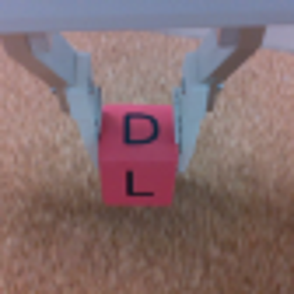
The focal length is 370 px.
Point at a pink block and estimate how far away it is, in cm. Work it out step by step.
Location: (138, 148)
Endpoints: (99, 155), (176, 155)
Size in the image = 176 - 99 = 77 px
Real size ≈ 3.6 cm
Distance = focal length * real size / size in the image = 370 * 3.6 / 77 = 17.3 cm
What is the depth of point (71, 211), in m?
0.19
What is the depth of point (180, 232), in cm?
18.8
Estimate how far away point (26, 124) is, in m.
0.23
